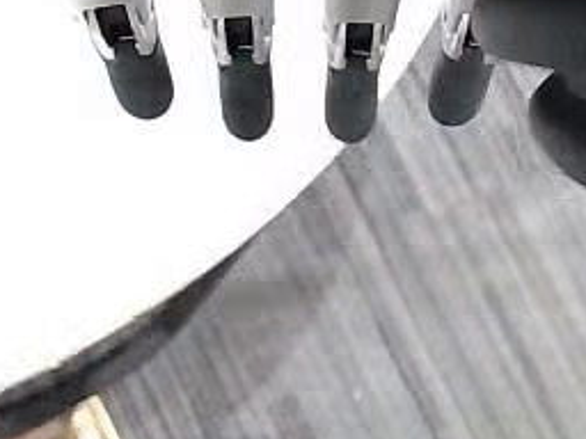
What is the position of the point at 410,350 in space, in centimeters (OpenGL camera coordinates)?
(12.4, -13.8, -70.8)

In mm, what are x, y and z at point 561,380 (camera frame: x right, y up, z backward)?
(288, -172, -715)

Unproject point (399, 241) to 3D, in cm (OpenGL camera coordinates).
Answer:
(11.3, -2.4, -73.1)

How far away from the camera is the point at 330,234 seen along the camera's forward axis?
723 millimetres

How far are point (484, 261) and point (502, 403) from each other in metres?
0.152

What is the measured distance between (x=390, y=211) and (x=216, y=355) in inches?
9.30

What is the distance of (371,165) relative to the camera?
742mm

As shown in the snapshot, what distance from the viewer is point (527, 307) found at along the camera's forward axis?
0.729 meters

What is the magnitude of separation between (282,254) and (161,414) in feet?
0.656

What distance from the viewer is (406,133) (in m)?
0.752

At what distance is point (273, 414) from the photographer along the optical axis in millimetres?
676

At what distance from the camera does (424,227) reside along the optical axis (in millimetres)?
736

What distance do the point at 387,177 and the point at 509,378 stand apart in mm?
249

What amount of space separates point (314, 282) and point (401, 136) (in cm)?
18.4

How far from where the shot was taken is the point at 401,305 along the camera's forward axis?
71.7 centimetres

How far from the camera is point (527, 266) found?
2.423 ft

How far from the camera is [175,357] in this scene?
26.60 inches
